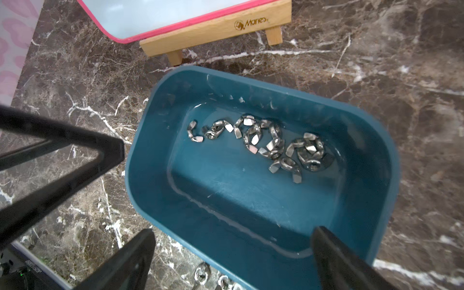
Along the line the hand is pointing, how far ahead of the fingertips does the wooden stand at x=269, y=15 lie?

15.1 cm.

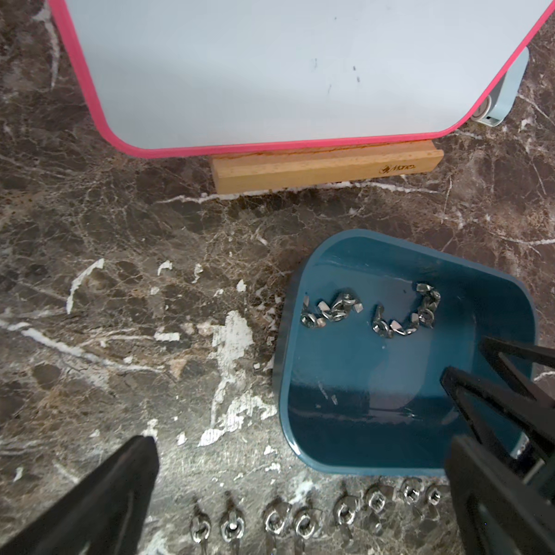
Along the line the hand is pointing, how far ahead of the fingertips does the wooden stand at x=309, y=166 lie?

16.8 cm.

